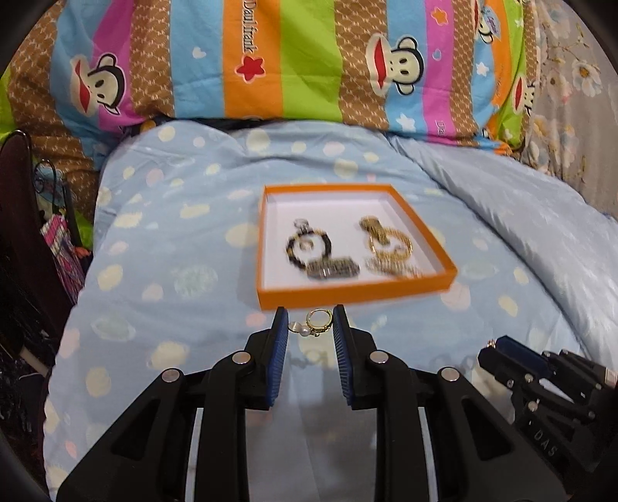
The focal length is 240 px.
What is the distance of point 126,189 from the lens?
42.4cm

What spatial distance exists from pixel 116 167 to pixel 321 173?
0.50 metres

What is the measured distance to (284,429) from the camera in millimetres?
135

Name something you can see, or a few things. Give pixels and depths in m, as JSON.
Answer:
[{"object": "pale blue quilt", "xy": [185, 247], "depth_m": 0.281}, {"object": "striped pillow", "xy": [294, 62], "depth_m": 0.428}]

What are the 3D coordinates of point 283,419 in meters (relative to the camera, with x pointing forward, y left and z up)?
(0.141, 0.019, -0.123)

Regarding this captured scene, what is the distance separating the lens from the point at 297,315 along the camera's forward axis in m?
0.21

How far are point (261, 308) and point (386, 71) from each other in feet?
2.08

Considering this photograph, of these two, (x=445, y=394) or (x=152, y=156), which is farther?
(x=152, y=156)

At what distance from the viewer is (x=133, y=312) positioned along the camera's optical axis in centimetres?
20.1

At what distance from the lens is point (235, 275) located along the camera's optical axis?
0.819 ft

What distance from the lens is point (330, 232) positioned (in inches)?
12.29

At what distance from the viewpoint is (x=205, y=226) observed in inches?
12.48

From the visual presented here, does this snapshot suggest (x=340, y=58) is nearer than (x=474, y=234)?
No

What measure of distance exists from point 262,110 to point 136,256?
40.8 cm

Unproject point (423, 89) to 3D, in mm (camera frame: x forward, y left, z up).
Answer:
(531, -343, 485)

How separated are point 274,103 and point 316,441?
1.911 feet

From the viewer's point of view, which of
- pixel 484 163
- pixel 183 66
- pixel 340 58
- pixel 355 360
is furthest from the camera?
pixel 484 163

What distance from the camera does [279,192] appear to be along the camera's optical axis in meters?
0.36
